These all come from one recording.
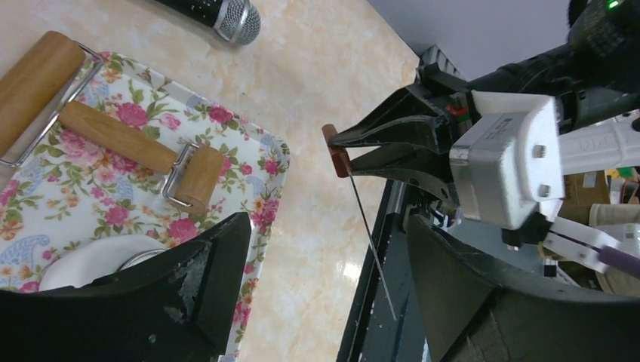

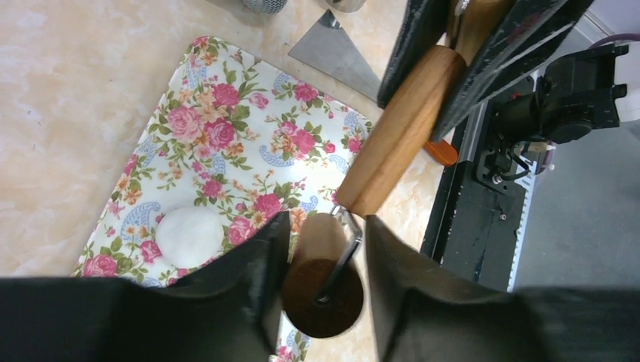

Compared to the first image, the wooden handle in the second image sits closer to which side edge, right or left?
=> right
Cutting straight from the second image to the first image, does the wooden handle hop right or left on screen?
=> left
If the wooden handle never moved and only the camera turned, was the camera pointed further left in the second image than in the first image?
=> yes
